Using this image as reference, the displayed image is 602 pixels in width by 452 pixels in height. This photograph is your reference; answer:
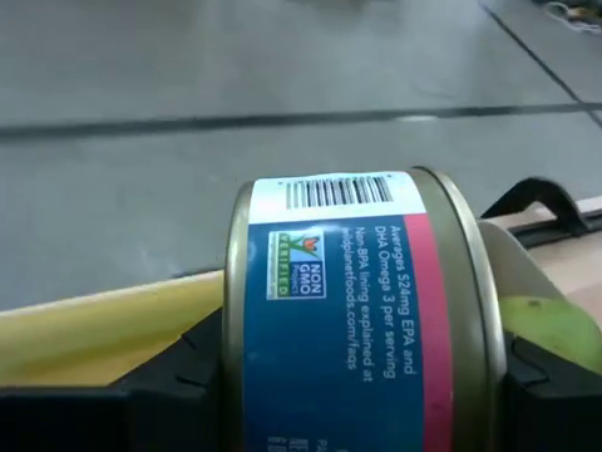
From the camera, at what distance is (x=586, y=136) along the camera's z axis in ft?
7.61

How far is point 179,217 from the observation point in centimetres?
140.7

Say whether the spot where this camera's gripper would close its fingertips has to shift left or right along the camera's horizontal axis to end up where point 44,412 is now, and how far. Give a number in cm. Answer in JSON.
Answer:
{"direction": "left", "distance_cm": 3.2}

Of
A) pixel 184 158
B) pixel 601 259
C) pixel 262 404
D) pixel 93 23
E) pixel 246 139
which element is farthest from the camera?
pixel 93 23

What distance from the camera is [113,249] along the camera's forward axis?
4.192 feet

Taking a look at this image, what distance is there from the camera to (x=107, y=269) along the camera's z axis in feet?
4.05

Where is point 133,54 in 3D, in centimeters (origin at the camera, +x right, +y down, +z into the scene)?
(-77.1, -78.8, 186.6)

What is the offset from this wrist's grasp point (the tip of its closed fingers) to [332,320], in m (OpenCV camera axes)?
(-0.005, -0.005, -0.044)

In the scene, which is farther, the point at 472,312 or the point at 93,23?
the point at 93,23

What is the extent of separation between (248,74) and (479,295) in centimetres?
207.1

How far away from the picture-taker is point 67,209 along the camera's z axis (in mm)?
1325

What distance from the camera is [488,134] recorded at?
2119mm

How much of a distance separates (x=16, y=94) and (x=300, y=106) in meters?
1.16

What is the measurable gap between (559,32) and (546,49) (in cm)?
45.1

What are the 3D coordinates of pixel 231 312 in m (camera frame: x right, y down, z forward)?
(-0.012, 0.014, 0.067)

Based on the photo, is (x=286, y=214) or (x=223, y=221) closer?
(x=286, y=214)

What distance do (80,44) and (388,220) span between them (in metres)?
2.18

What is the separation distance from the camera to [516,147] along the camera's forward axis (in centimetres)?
209.9

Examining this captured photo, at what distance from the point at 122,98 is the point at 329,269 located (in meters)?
1.85

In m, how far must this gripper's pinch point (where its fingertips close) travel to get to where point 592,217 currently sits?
0.47

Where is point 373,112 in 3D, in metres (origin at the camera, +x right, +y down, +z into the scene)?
(0.358, -0.562, 2.019)

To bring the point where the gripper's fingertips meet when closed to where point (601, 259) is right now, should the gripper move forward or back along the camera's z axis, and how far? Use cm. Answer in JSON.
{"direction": "forward", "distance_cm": 32.2}

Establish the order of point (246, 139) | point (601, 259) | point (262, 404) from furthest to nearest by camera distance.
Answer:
point (246, 139), point (601, 259), point (262, 404)

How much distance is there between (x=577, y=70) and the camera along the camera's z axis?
283.4cm

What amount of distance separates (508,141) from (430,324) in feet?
7.76

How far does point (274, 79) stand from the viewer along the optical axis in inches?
78.89

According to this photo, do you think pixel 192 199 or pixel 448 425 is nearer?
pixel 448 425
